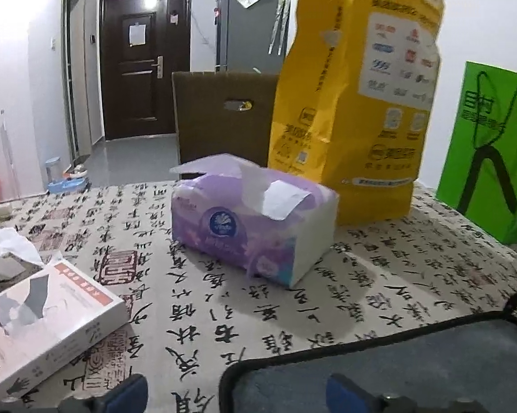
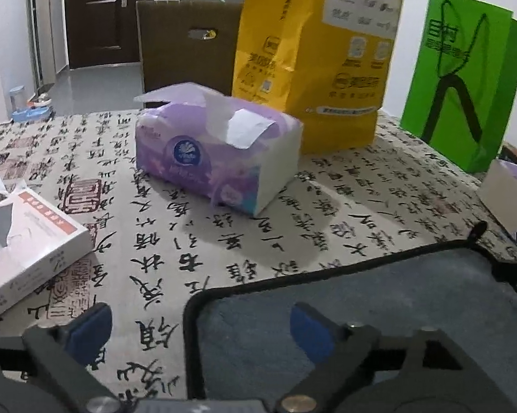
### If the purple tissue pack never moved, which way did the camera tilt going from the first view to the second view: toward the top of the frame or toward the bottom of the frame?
Toward the bottom of the frame.

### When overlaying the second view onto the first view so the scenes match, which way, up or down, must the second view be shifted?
Down.

